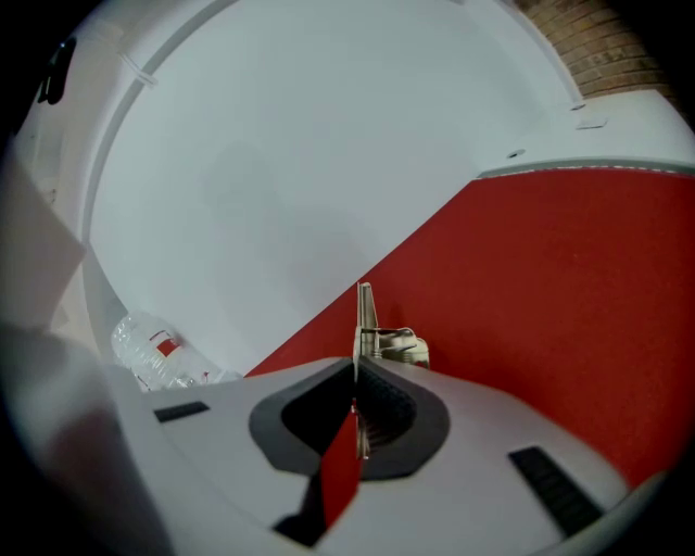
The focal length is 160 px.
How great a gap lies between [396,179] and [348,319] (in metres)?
0.396

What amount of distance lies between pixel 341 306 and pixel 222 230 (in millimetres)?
425

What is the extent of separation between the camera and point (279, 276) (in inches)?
18.61

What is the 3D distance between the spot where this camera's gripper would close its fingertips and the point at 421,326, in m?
0.156

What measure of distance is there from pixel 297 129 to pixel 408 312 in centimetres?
52.2

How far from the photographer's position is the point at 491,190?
0.305 metres

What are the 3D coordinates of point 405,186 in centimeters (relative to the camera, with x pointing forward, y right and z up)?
(41.7, 15.4, 25.7)

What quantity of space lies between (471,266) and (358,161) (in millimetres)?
377

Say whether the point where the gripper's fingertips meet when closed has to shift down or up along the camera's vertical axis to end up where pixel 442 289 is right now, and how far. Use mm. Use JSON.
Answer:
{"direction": "up", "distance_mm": 34}

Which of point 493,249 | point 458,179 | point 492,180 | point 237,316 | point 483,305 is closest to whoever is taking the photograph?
point 483,305

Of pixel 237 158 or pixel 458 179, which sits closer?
pixel 237 158

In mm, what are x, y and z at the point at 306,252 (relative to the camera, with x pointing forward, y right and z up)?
(457, -127, 70)

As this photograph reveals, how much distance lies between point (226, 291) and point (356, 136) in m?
0.618

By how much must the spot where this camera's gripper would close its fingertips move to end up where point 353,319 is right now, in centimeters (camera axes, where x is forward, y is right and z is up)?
(25.1, 1.2, -4.2)

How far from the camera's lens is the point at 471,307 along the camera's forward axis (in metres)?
0.178

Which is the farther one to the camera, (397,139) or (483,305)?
(397,139)

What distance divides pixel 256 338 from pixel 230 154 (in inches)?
24.00

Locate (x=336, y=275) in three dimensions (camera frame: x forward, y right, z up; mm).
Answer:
(487, -45, 5)

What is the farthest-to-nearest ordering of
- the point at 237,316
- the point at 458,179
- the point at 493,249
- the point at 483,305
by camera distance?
the point at 237,316 → the point at 458,179 → the point at 493,249 → the point at 483,305

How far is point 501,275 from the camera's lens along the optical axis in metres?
0.171

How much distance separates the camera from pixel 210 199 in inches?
14.77

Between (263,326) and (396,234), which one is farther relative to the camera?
(263,326)

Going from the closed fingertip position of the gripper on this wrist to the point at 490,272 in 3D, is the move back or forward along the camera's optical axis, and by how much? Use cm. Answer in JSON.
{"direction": "forward", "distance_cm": 8.1}

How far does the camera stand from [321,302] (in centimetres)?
51.2

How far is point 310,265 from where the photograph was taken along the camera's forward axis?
471 millimetres

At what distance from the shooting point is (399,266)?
382 mm

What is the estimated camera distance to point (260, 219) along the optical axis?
0.414 meters
